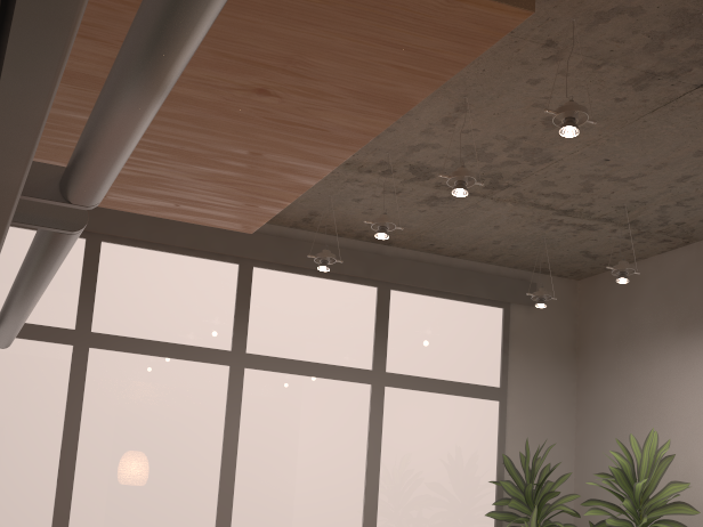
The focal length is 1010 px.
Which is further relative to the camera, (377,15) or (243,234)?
(243,234)

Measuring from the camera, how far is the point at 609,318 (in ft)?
24.2

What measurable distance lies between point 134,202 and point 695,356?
13.2 feet

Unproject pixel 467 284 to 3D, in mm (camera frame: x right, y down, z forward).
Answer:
(833, 157, 7338)

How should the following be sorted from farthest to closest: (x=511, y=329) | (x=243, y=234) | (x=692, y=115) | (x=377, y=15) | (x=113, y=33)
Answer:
1. (x=511, y=329)
2. (x=243, y=234)
3. (x=692, y=115)
4. (x=113, y=33)
5. (x=377, y=15)

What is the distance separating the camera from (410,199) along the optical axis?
6193 mm

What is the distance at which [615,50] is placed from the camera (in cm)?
425

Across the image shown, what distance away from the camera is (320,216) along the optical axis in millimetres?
6631

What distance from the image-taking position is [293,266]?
6860mm

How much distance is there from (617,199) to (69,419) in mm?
3526

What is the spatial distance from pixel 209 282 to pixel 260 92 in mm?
3763

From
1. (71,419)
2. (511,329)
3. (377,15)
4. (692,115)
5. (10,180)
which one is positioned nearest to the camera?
(10,180)

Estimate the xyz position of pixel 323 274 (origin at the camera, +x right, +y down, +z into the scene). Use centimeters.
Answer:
(-19, 8, 694)

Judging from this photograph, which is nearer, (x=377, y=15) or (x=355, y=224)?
(x=377, y=15)

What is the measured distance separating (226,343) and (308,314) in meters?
0.62

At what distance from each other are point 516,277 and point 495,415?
1056 millimetres

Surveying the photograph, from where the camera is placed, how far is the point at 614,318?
7.32 m

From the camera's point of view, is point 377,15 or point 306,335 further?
point 306,335

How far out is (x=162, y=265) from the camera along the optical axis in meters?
6.50

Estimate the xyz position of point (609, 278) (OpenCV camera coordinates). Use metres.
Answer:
(1.87, 0.12, 7.45)

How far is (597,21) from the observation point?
4.03 meters

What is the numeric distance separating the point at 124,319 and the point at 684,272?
3.65 metres

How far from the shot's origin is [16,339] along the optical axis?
603 cm
